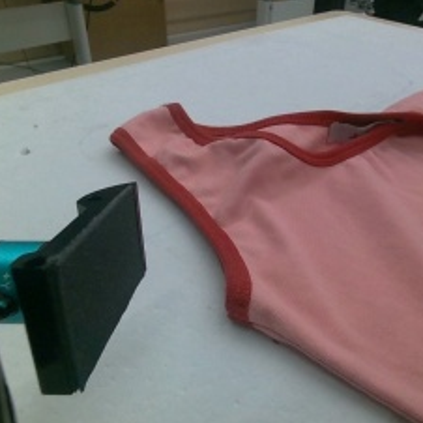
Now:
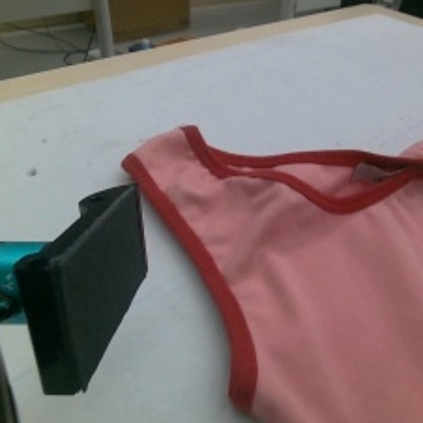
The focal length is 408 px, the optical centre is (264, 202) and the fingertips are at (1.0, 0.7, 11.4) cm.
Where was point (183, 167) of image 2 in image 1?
[169, 138]
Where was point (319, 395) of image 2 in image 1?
[310, 305]
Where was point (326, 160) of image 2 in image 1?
[303, 120]
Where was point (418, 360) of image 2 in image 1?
[402, 277]
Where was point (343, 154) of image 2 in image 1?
[317, 114]
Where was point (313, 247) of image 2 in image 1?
[297, 194]
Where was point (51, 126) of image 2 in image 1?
[41, 114]
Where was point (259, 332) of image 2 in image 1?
[251, 260]
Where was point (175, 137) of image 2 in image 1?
[159, 113]
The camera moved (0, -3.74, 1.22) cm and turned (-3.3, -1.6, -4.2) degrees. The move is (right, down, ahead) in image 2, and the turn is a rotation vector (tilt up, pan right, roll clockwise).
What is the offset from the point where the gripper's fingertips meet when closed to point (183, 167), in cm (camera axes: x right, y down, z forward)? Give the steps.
Match in image 1: (169, 138)
Lens distortion: small
With the camera's turn undone = (169, 138) rotated by (3.3, 1.6, 4.2) degrees = (186, 108)
Disparity in y = 108 - 167 = -59 px
Pixels from centre = 108 - 202 = -94 px
Depth = (focal length * move down - pixels from centre * move ahead) / disparity = (408 * (-3.74) - (-94) * 1.22) / (-59) = (-1525.92 - (-114.68)) / (-59) = -1411.24 / (-59) = 23.9 cm
Right of the camera = (x - centre x) * depth / focal length = (183 - 264) * 23.9 / 408 = -4.7 cm
Down from the camera = (y - centre y) * depth / focal length = (167 - 202) * 23.9 / 408 = -2.1 cm
Offset = (right, down, depth) - fingertips = (-4.7, -2.1, 23.9) - (1.0, 0.7, 11.4) = (-5.7, -2.8, 12.5) cm
Is that point where the fingertips would close? no
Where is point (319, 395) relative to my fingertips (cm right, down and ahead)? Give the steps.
Match in image 1: (310, 305)
Lens distortion: small
With the camera's turn undone = (310, 305) rotated by (3.3, 1.6, 4.2) degrees = (314, 284)
Disparity in y = 284 - 395 = -111 px
Pixels from centre = 284 - 202 = 82 px
Depth = (focal length * move down - pixels from centre * move ahead) / disparity = (408 * (-3.74) - 82 * 1.22) / (-111) = (-1525.92 - 100.04) / (-111) = -1625.96 / (-111) = 14.6 cm
Right of the camera = (x - centre x) * depth / focal length = (319 - 264) * 14.6 / 408 = 2.0 cm
Down from the camera = (y - centre y) * depth / focal length = (395 - 202) * 14.6 / 408 = 6.9 cm
Offset = (right, down, depth) - fingertips = (2.0, 6.9, 14.6) - (1.0, 0.7, 11.4) = (1.0, 6.2, 3.2) cm
Is that point where the fingertips would close? no
